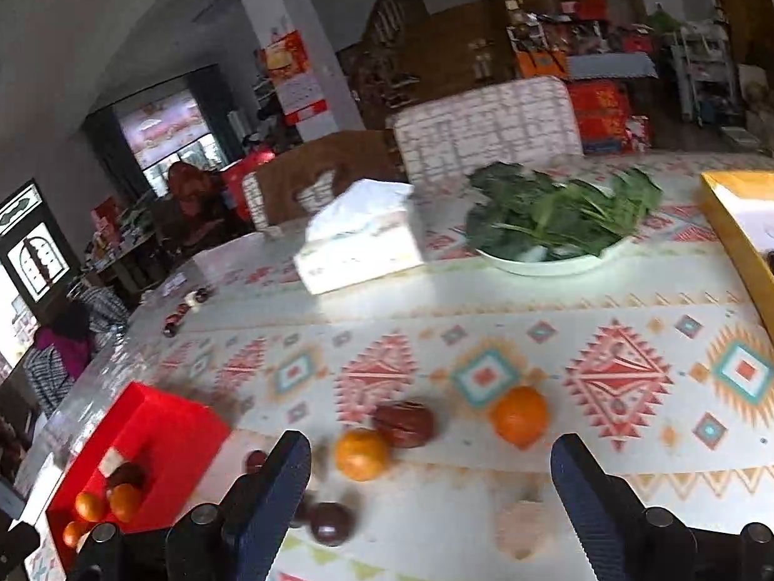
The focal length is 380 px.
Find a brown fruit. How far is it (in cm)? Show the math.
Position in the image: (406, 423)
Endpoints: (403, 400), (403, 448)
Size in pixels = 448 − 400 = 48 px
Physical size ≈ 2.9 cm
Depth = focal length × physical size ÷ size in pixels = 380 × 2.9 ÷ 48 = 23.0 cm
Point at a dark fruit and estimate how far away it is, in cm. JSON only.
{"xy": [332, 523], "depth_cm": 18.9}
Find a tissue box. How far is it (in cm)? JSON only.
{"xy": [361, 244], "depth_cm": 39.6}
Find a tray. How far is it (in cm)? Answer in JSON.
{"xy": [173, 422], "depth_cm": 34.5}
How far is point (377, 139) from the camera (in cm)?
84.4
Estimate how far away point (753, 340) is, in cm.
19.7
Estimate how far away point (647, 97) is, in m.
2.494
